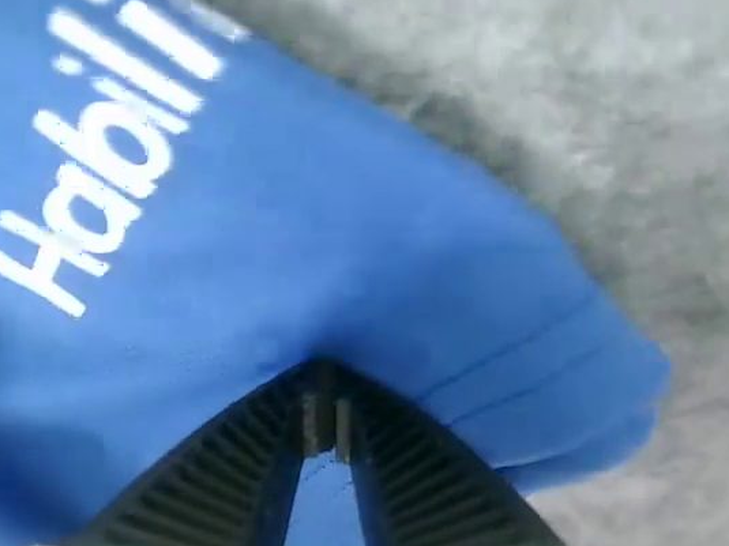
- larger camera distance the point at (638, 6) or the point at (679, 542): the point at (679, 542)
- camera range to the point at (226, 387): 120 millimeters
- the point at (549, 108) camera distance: 85 millimeters
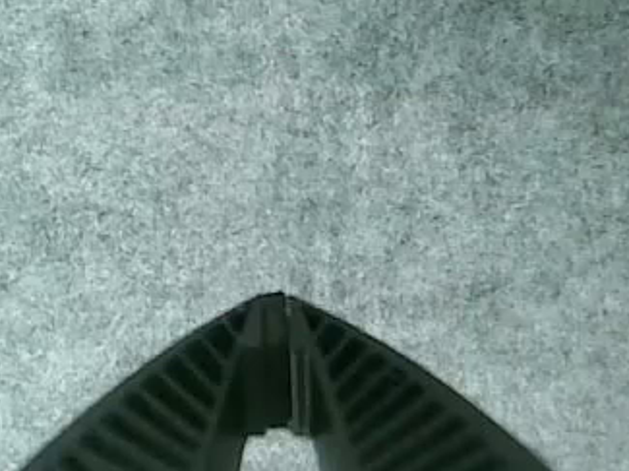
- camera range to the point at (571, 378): 214 millimeters
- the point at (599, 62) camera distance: 198 millimeters
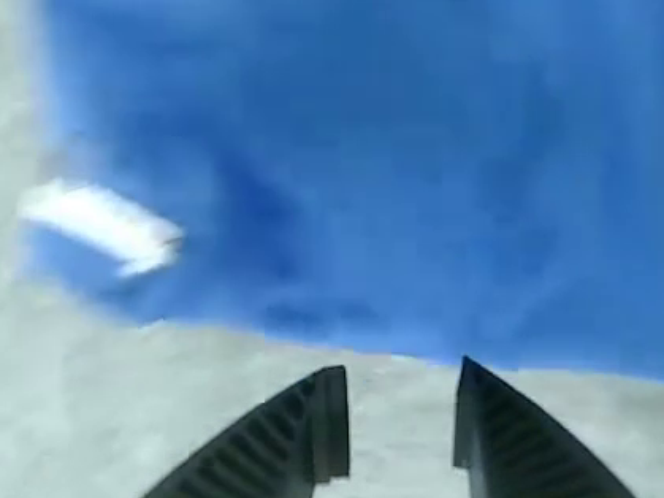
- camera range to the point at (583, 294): 180 millimeters
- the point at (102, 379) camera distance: 252 millimeters
